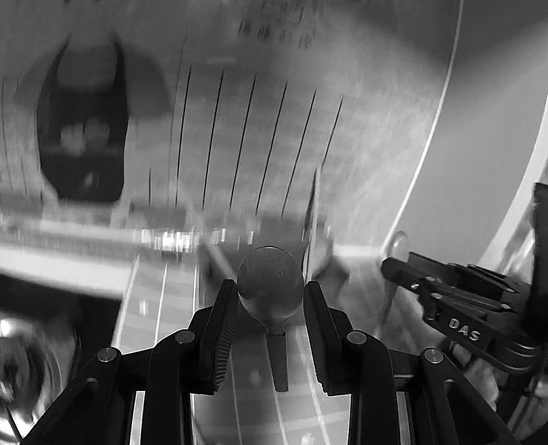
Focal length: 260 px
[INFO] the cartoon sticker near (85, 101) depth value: 0.253 m.
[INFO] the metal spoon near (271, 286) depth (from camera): 0.126 m.
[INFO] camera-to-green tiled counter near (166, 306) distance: 0.341 m.
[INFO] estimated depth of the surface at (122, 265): 0.382 m.
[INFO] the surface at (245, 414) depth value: 0.239 m.
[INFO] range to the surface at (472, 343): 0.098 m.
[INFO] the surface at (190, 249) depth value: 0.398 m.
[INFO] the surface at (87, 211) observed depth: 0.337 m.
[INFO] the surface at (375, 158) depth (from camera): 0.383 m.
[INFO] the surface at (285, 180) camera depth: 0.377 m.
